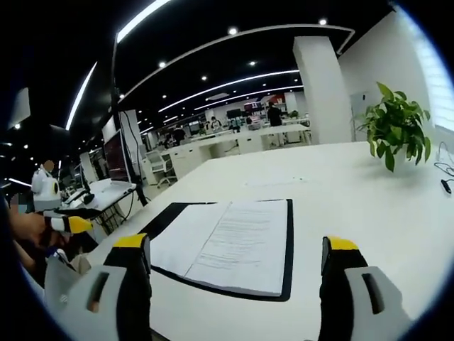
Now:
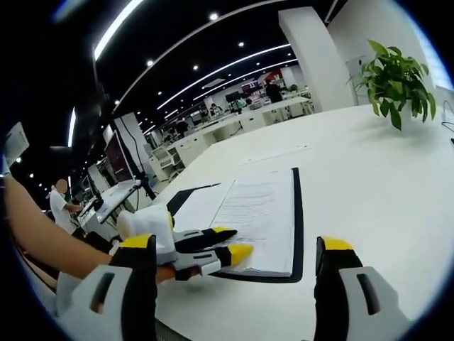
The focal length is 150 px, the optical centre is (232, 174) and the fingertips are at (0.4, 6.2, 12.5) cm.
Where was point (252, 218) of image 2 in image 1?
[247, 241]
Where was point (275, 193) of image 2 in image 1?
[270, 221]
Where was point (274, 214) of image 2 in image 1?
[267, 240]
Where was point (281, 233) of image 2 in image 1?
[273, 258]
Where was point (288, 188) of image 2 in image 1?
[282, 218]
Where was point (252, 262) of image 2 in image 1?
[245, 281]
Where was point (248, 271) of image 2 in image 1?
[241, 289]
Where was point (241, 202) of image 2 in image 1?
[237, 225]
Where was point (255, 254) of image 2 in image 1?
[248, 274]
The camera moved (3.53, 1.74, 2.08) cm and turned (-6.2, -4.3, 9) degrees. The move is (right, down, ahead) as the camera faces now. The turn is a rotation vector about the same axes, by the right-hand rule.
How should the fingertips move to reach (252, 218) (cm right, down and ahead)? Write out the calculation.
Match in image 1: (247, 241)
Lens distortion: too large to triangulate
Estimated depth ≈ 29.6 cm
Right of the camera ≈ 4.0 cm
Down from the camera ≈ 9.1 cm
Offset = (right, down, depth) − fingertips = (4.0, 9.1, 29.6) − (0.4, 6.2, 12.5) = (3.6, 2.9, 17.1) cm
Between the fingers? no
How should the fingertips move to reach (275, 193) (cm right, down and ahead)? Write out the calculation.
Match in image 1: (270, 221)
Lens distortion: too large to triangulate
Estimated depth ≈ 33.5 cm
Right of the camera ≈ 9.9 cm
Down from the camera ≈ 4.5 cm
Offset = (right, down, depth) − fingertips = (9.9, 4.5, 33.5) − (0.4, 6.2, 12.5) = (9.5, -1.7, 21.0) cm
Between the fingers? no
